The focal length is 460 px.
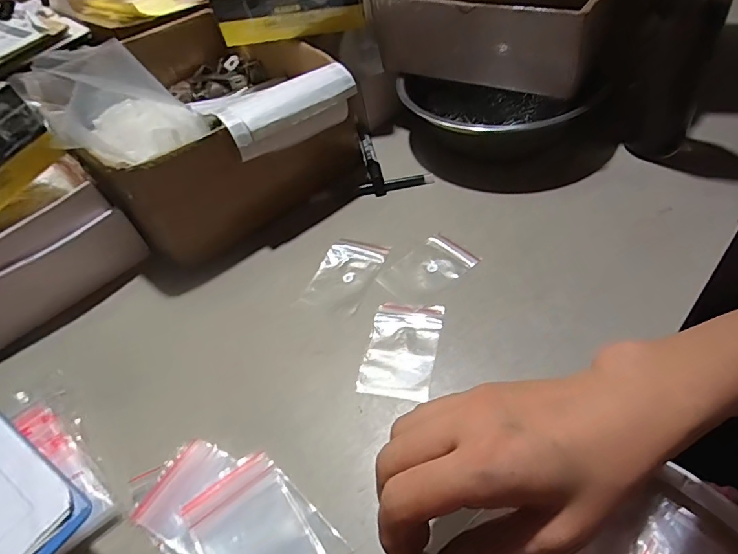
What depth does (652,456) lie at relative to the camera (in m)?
0.190

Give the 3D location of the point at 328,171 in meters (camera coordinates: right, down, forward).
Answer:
(-0.043, -0.123, 0.544)

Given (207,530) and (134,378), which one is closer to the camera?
(207,530)

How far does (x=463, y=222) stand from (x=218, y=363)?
0.266 m

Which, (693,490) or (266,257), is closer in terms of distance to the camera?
(693,490)

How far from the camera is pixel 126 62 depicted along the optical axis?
44.9cm

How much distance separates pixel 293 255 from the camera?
0.488 metres

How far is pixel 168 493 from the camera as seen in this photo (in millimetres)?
341

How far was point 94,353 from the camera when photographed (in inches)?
17.43

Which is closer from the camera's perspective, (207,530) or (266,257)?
(207,530)

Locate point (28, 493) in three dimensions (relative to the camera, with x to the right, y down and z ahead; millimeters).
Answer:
(-181, 117, 280)

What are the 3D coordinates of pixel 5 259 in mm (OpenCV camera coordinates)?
(-314, -16, 452)

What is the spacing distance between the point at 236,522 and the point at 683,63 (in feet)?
1.861

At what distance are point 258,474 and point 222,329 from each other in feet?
0.497

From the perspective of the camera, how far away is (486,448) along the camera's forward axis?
0.627 feet

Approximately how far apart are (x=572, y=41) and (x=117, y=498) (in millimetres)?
554

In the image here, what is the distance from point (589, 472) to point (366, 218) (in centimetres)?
36.7

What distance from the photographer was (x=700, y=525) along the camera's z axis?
35.8cm

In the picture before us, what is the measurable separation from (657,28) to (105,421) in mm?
606

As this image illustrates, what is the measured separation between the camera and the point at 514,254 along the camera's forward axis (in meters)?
0.431

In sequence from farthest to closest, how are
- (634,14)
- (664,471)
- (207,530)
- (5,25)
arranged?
1. (5,25)
2. (634,14)
3. (664,471)
4. (207,530)

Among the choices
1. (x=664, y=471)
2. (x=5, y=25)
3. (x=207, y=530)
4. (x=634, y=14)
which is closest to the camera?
(x=207, y=530)

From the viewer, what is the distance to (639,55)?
441 millimetres
